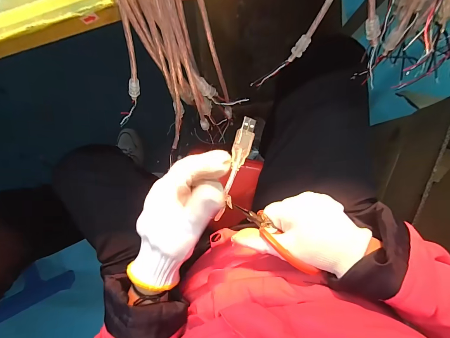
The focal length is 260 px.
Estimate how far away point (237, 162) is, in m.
0.25
